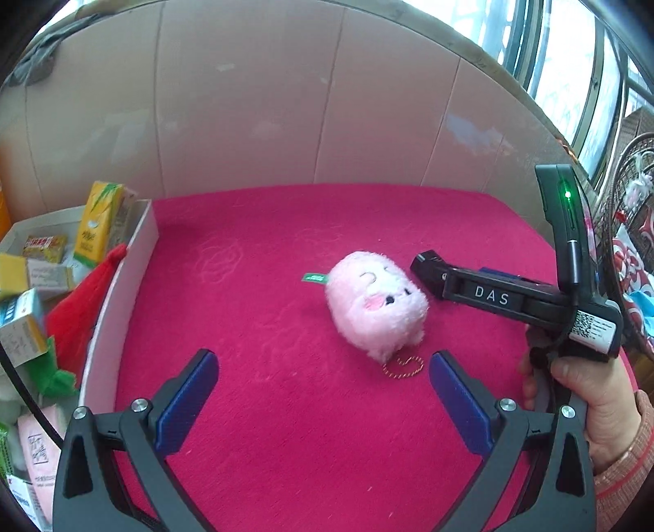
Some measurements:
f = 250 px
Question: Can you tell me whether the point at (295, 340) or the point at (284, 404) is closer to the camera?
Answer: I'd say the point at (284, 404).

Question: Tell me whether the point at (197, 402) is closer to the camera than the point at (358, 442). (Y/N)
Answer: Y

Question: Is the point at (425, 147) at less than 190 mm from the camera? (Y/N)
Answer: N

